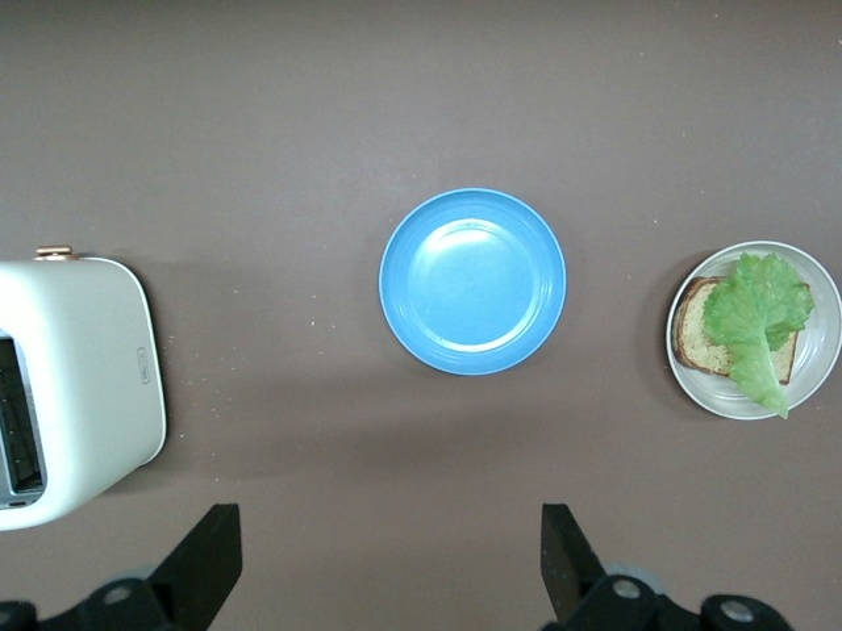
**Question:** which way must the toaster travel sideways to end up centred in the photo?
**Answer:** right

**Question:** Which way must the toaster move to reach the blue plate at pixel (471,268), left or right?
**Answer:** right

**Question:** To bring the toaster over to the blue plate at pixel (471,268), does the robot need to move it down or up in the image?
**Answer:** up

